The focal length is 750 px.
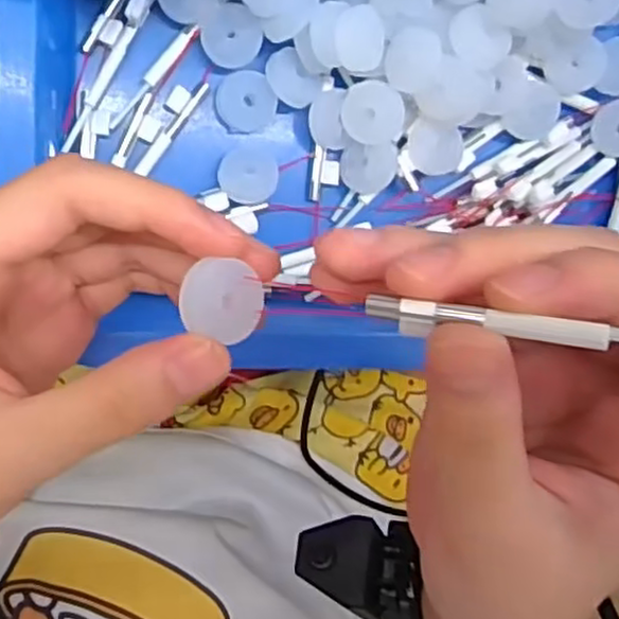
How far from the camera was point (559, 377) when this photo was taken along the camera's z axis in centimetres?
18.8

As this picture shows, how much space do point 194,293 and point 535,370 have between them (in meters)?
0.09

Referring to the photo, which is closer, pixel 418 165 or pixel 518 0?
pixel 518 0

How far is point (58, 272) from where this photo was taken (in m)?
0.20

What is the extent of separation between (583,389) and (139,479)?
13.54 inches

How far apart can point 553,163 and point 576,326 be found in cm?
16.9

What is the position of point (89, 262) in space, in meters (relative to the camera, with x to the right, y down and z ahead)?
(-0.060, -0.013, 0.197)

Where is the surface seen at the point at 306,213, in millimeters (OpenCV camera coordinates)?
(-2, -36, 281)

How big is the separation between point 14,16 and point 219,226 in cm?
11.1

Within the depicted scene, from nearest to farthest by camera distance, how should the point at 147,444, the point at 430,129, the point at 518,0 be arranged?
the point at 518,0 → the point at 430,129 → the point at 147,444

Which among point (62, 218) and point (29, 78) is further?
point (29, 78)

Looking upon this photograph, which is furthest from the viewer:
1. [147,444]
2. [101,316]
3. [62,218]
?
[147,444]

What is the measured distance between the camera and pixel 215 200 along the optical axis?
262 mm

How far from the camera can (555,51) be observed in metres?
0.28

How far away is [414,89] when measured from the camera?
0.861 ft

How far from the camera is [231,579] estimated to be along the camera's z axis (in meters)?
0.42

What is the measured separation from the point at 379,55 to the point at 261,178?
57mm

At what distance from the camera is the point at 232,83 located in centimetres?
26.2

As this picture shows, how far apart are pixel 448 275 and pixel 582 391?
0.05 m

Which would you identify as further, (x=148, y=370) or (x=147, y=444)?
(x=147, y=444)

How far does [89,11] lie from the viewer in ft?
0.82

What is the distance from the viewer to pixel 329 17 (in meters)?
0.24

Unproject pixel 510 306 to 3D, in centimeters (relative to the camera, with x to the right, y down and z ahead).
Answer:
(3.7, -0.1, 14.7)
